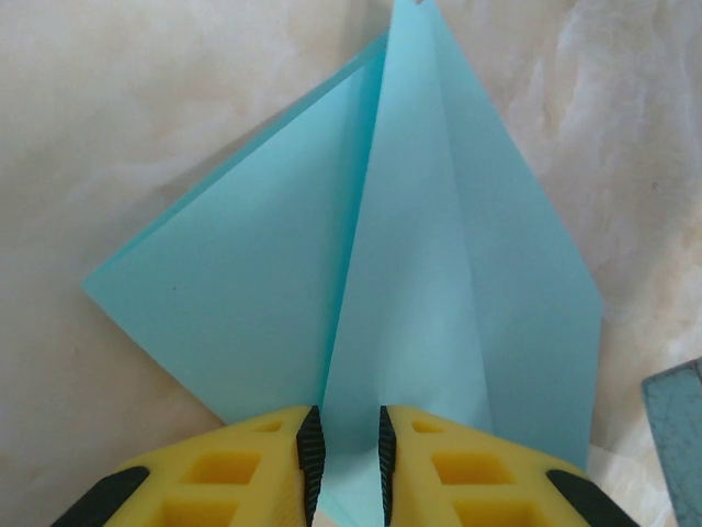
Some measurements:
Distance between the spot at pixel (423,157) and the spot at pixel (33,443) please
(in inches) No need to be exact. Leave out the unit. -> 4
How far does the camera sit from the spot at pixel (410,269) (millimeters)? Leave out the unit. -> 100
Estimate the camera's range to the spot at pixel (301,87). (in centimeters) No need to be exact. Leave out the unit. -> 9
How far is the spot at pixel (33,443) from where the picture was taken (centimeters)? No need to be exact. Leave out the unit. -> 7
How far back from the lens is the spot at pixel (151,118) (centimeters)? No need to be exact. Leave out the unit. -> 7
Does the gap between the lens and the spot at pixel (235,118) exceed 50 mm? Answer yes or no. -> yes
